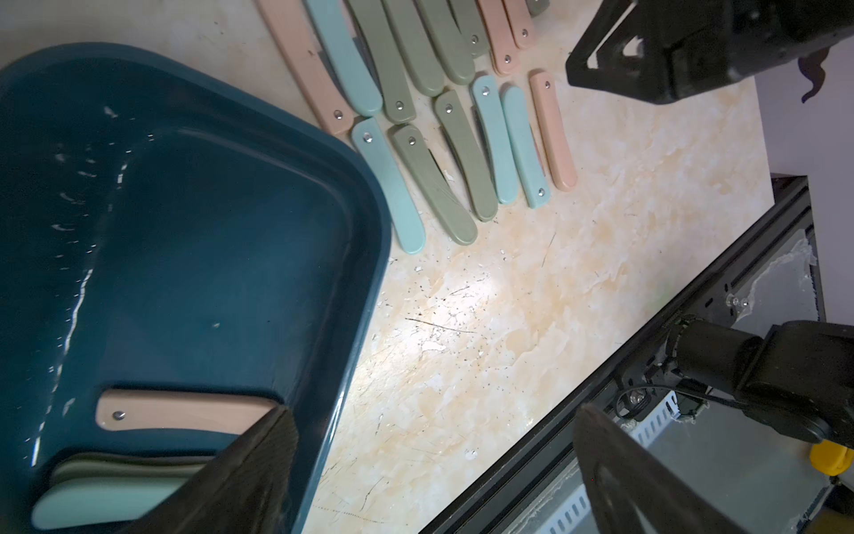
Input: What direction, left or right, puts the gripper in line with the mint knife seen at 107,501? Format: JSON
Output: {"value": "left"}
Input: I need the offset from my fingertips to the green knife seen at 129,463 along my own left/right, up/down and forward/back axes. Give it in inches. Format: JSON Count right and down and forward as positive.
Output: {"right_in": -7.0, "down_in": 3.6, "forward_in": 1.7}
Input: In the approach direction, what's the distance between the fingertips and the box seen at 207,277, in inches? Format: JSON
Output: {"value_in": 4.0}
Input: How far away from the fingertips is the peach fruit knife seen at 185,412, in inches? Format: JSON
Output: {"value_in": 7.1}
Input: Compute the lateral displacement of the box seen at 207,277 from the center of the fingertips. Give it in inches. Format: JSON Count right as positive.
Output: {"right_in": -5.5}
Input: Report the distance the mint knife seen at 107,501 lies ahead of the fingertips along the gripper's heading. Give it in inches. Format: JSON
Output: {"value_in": 1.0}
